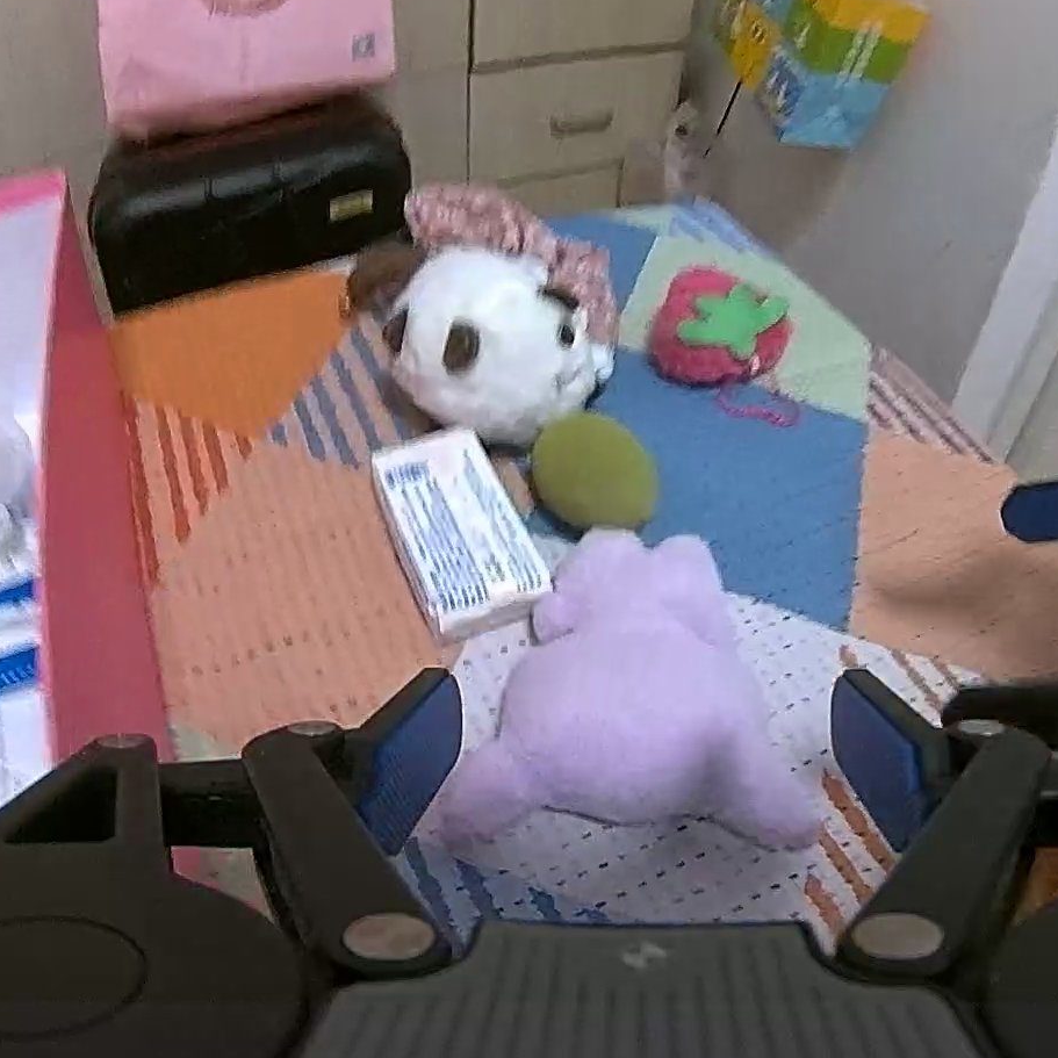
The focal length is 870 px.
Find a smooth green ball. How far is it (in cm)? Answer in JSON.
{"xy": [591, 472], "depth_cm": 30.0}
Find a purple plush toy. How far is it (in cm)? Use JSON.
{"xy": [637, 718], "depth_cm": 22.9}
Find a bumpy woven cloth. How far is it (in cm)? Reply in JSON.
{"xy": [849, 524], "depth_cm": 34.1}
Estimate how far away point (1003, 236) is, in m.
0.800
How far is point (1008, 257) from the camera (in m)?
0.800
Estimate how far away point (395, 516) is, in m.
0.289
